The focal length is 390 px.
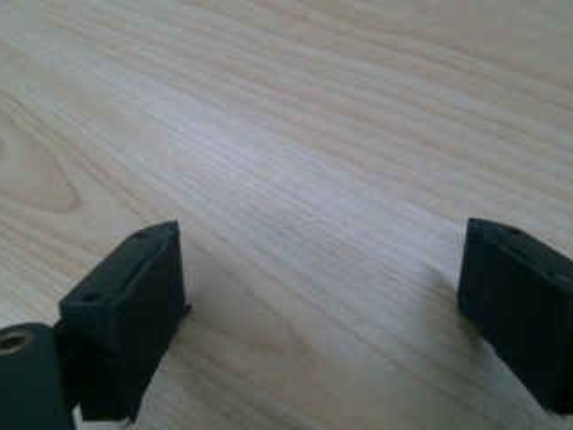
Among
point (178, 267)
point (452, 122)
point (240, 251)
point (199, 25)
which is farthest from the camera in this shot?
point (199, 25)

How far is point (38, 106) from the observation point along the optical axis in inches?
5.46

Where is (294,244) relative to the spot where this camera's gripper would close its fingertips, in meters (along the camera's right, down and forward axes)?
(-0.007, 0.000, 0.001)

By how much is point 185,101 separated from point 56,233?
0.203 ft

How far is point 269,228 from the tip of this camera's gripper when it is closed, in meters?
0.02

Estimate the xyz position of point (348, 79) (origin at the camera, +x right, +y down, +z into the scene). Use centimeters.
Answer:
(2.3, -5.1, 14.6)

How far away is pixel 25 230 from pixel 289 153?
83mm

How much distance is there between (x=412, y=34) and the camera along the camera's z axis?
0.16m

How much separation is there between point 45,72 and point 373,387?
157mm

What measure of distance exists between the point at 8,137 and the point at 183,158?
0.06 metres

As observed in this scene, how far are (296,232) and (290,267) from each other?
11mm

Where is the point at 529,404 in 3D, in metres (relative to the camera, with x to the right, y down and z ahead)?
(0.059, 0.046, 0.093)

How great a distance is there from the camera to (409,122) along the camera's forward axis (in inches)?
5.37

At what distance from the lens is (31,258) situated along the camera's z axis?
0.362ft

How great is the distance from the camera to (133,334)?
0.07 meters

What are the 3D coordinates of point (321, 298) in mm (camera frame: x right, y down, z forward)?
(10, 23, 105)

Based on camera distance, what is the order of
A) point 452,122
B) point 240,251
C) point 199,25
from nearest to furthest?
point 240,251, point 452,122, point 199,25

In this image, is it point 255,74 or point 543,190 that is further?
point 255,74

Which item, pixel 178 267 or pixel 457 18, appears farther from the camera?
pixel 457 18

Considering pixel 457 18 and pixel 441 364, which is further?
pixel 457 18

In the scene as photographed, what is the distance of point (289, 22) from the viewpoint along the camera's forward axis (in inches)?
6.42

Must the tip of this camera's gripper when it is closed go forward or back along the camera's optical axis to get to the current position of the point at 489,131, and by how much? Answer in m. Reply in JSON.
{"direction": "forward", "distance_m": 0.023}

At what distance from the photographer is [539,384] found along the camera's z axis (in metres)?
0.07

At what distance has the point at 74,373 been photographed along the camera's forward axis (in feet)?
0.20

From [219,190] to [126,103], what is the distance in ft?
0.17

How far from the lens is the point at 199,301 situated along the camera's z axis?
0.10 meters

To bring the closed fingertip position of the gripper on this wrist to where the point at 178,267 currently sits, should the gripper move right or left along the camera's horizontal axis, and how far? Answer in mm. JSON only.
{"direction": "left", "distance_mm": 34}
